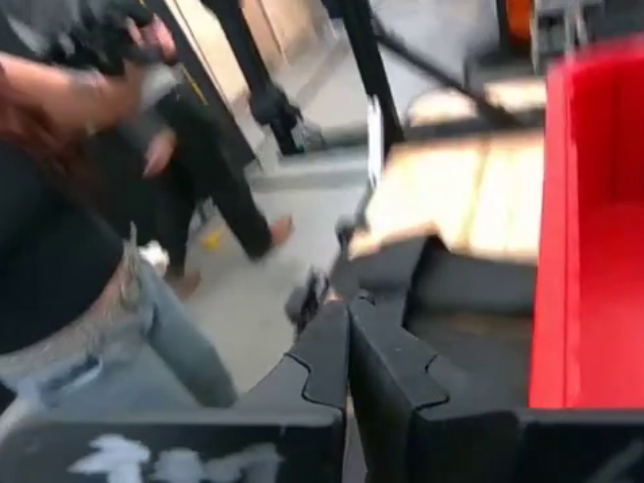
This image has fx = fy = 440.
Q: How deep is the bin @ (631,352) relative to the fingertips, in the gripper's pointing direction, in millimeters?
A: 259 mm
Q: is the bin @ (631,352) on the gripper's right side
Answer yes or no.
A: yes
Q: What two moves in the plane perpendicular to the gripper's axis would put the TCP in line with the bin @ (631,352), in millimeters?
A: right by 306 mm, then down by 191 mm
